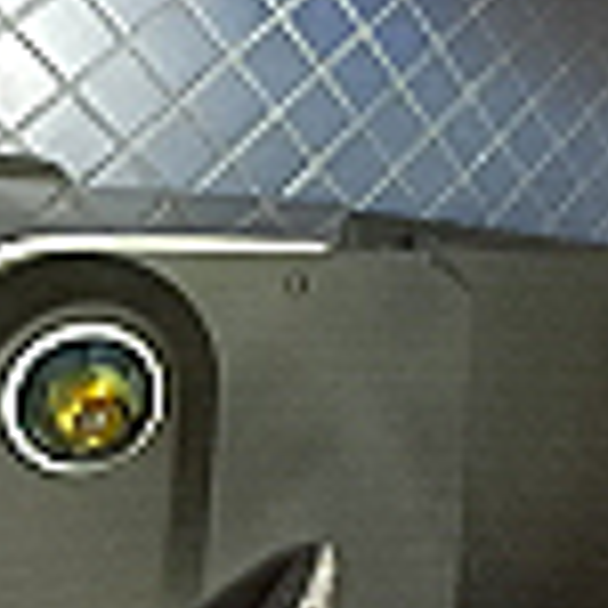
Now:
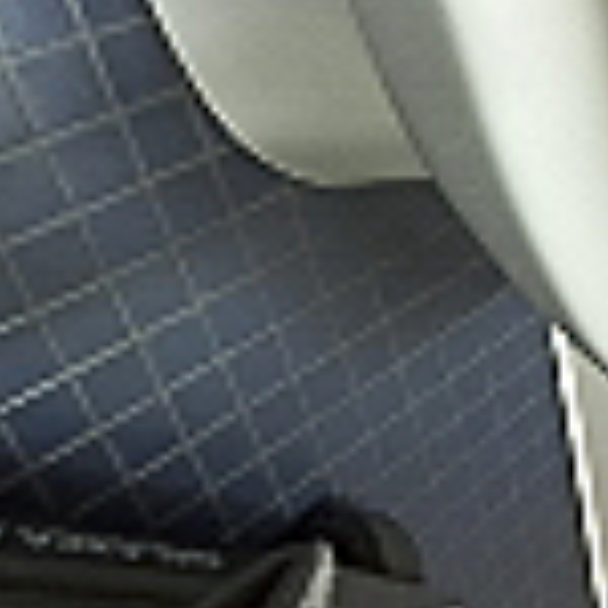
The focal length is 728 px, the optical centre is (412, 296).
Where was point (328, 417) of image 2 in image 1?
[593, 179]
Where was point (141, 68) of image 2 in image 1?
out of view
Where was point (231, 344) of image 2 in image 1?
[502, 125]
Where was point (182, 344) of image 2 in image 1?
[467, 132]
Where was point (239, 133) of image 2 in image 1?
out of view
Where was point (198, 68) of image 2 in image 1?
out of view
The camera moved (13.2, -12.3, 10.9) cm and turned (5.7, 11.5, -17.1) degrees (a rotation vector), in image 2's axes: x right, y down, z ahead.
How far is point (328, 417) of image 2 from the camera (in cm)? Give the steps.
Same point in image 1: (593, 179)
Lens distortion: small
Corrected for the turn = (593, 179) rotated by (-5.7, -11.5, 17.1) degrees = (459, 289)
Disparity in x = 459 - 328 = 131 px
Pixels from centre = 459 - 412 = 47 px
Depth = (focal length * move right - pixels from centre * move ahead) / disparity = (728 * 13.2 - 47 * 10.9) / 131 = (9609.6 - 512.3) / 131 = 9097.3 / 131 = 69.4 cm
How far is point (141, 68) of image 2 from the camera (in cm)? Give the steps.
Same point in image 1: out of view, so can't triangulate
Depth ≈ 51.9 cm
